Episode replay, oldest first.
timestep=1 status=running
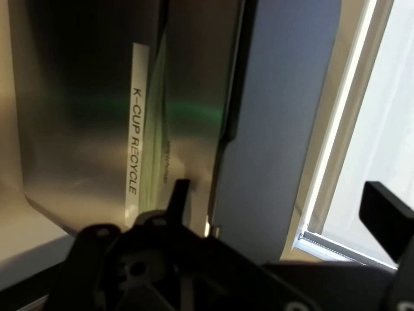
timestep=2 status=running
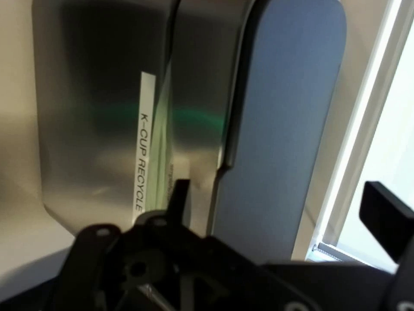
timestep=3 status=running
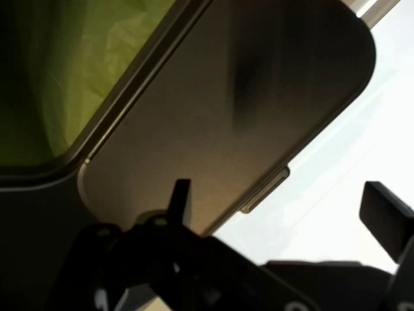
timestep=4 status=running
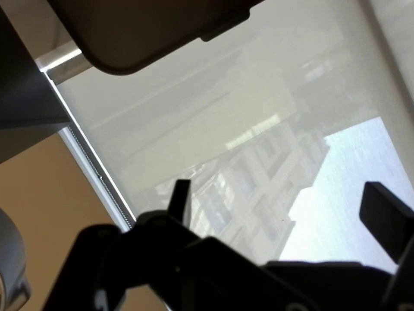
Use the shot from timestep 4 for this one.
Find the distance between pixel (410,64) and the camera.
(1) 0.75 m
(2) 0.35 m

(1) 0.75 m

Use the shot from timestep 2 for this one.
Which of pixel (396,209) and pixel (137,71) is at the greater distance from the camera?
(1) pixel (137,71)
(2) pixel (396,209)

(1) pixel (137,71)

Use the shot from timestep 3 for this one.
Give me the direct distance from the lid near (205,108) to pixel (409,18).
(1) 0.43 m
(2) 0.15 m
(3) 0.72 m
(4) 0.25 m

(3) 0.72 m

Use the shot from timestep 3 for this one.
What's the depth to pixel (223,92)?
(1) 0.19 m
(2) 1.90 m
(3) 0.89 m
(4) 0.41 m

(1) 0.19 m

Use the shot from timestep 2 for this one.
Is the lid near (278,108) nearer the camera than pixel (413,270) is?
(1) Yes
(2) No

(2) No

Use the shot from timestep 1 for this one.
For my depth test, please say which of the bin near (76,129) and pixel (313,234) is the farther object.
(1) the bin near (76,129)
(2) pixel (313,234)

(2) pixel (313,234)

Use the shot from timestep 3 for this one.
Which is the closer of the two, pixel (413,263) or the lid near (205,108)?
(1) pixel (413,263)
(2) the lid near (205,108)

(1) pixel (413,263)

